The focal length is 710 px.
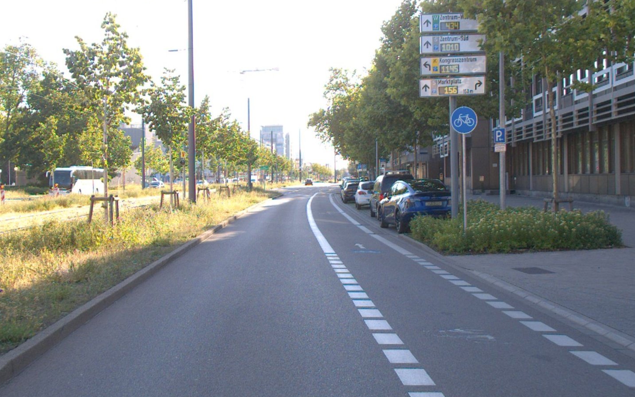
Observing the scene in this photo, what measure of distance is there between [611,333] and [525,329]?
2.79 feet

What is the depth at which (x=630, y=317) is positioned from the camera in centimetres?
809

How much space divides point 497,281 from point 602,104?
76.7ft

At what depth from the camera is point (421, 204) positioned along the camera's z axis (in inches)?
867

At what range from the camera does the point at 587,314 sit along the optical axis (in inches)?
325

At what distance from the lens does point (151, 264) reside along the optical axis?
456 inches

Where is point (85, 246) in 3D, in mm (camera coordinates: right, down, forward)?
(-5145, 1020, 15668)

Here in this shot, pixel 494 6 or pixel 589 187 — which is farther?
pixel 589 187

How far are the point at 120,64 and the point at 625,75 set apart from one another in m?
22.7

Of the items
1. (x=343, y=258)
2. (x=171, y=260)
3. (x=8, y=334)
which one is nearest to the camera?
(x=8, y=334)

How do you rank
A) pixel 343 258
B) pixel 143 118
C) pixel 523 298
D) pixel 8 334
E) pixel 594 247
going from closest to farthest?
pixel 8 334, pixel 523 298, pixel 343 258, pixel 594 247, pixel 143 118

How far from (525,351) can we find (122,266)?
22.7 feet

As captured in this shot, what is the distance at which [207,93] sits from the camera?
37.9 metres

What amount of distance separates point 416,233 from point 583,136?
67.9 ft

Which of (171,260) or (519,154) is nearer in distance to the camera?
(171,260)

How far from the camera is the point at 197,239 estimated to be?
17.1 m

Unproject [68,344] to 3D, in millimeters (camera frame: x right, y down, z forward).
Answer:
(-2240, 1249, 6401)

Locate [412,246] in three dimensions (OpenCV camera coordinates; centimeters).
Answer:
(234, 112, 1784)

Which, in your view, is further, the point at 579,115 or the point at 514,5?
the point at 579,115

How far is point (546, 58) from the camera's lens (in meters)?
17.5

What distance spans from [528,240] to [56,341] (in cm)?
1238

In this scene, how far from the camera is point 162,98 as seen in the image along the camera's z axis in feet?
87.8

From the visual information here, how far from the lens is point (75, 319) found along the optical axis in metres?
7.18
